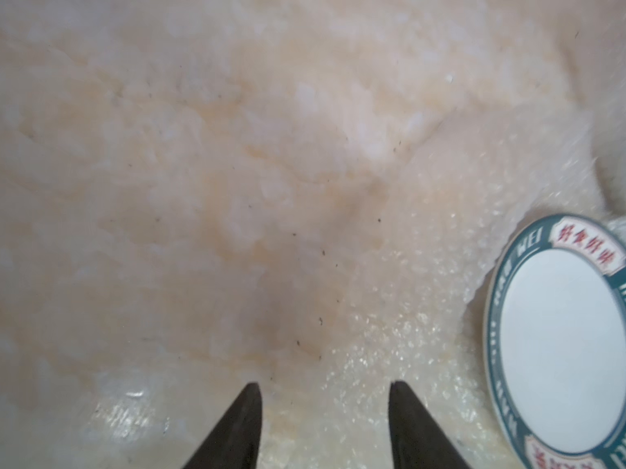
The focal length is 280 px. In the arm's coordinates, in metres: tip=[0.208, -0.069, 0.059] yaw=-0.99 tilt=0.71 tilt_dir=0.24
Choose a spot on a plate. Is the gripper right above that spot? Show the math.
Plate: at (568, 349)
Spot straight below the gripper: (291, 360)
Error right in the image ≈ 0.202 m
Error up in the image ≈ -0.004 m
Image right, in the arm's axes = (cos(yaw), sin(yaw)) = (cos(-0.99), sin(-0.99)) = (0.549, -0.836)
Image up, in the arm's axes = (-sin(yaw), cos(yaw)) = (0.836, 0.549)
Move = error right × image right + error up × image up = 0.202 × (0.549, -0.836) + (-0.004) × (0.836, 0.549) = (0.108, -0.171) m
New position = tip + move = (0.208, -0.069) + (0.108, -0.171) = (0.316, -0.240) m
Length of the move = √(0.108² + (-0.171)²) = 0.202 m
Lined up (within 0.02 m)? 0.202 ≥ 0.02, so no
